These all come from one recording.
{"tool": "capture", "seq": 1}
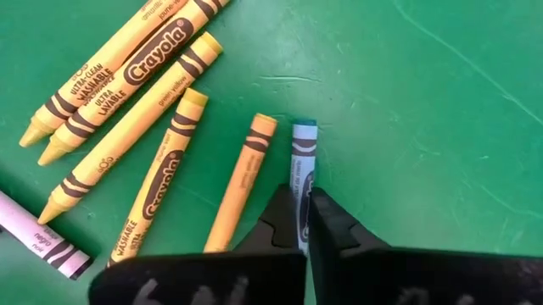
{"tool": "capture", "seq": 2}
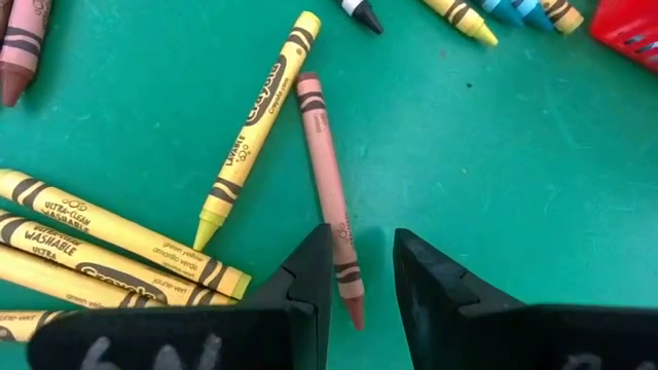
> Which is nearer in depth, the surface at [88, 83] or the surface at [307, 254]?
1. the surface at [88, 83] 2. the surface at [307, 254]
2
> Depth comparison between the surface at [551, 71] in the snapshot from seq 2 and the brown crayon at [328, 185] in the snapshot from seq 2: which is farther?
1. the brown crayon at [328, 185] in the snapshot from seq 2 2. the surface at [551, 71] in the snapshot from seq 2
2
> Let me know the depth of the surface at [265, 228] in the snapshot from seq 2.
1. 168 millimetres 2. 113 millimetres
2
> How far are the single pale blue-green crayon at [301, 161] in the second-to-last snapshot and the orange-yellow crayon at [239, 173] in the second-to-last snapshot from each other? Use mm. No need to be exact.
22 millimetres.
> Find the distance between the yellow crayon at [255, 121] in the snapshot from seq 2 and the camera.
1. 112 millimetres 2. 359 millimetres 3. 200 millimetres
1
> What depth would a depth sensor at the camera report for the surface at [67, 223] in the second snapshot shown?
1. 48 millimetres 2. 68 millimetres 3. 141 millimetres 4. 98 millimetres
4
